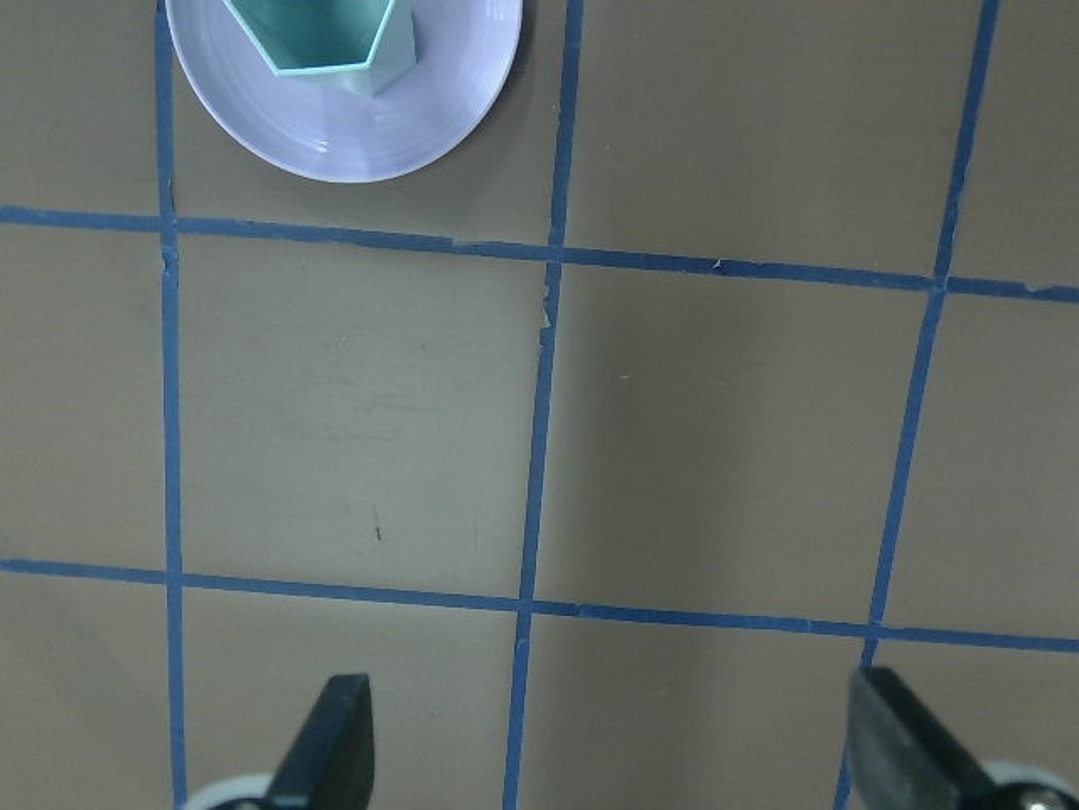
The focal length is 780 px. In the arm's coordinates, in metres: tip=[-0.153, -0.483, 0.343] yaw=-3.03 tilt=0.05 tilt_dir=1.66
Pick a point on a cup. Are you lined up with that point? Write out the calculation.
Cup: at (321, 32)
Where the gripper would land: (567, 405)
Offset right in the picture ≈ -0.142 m
Offset up in the picture ≈ 0.227 m
Picture right, in the arm's axes = (cos(yaw), sin(yaw)) = (cos(-3.03), sin(-3.03)) = (-0.994, -0.111)
Picture up, in the arm's axes = (-sin(yaw), cos(yaw)) = (0.111, -0.994)
Move = offset right · picture right + offset up · picture up = -0.142 · (-0.994, -0.111) + 0.227 · (0.111, -0.994) = (0.166, -0.210) m
Target = tip + move = (-0.153, -0.483) + (0.166, -0.210) = (0.013, -0.693) m
Length of the move = √(0.166² + (-0.210)²) = 0.268 m
Lined up (within 0.02 m)? 0.268 ≥ 0.02, so no
